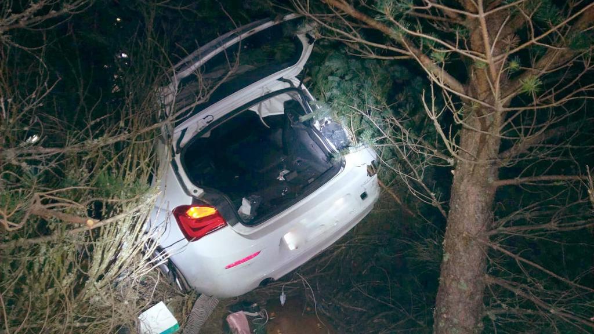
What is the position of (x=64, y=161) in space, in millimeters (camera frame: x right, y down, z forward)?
(-1881, -45, 3154)

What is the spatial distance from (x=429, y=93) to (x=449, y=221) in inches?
57.5

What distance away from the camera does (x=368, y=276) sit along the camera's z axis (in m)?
4.52

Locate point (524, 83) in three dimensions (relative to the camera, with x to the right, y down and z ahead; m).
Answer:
(1.36, -0.50, 2.33)

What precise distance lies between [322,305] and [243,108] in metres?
2.26

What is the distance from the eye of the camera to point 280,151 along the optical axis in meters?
4.16

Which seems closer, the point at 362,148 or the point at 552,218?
the point at 552,218

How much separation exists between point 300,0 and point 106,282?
3151 mm

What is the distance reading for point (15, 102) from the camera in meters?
3.17

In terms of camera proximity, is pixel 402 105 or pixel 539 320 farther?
pixel 402 105

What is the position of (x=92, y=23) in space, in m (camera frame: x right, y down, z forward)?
(-2.42, -1.70, 4.61)

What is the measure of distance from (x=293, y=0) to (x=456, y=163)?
1.88 meters

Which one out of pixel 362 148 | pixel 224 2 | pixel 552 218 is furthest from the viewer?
pixel 224 2

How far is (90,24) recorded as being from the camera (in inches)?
181

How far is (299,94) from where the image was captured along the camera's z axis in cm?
382

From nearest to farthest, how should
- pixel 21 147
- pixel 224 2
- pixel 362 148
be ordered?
pixel 21 147 → pixel 362 148 → pixel 224 2

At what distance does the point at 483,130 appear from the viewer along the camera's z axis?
9.53ft

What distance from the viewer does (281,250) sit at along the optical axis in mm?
3408

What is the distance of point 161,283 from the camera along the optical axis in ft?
12.4

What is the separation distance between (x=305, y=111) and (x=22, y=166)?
2423mm

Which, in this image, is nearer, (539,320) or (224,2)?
(539,320)

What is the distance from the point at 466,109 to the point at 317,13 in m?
1.71

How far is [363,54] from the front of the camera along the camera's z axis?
3.88 meters
